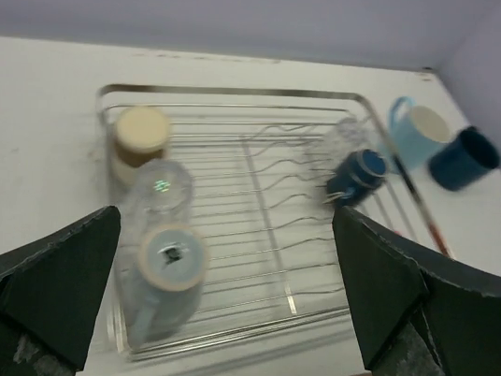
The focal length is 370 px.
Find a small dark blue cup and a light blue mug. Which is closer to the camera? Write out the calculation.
Small dark blue cup: pixel (460, 171), depth ≈ 64.1 cm
Light blue mug: pixel (419, 133), depth ≈ 57.2 cm
Compare the depths: 57.2 < 64.1
Closer: light blue mug
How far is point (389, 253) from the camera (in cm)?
9.8
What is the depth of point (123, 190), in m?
0.476
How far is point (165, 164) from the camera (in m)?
0.391
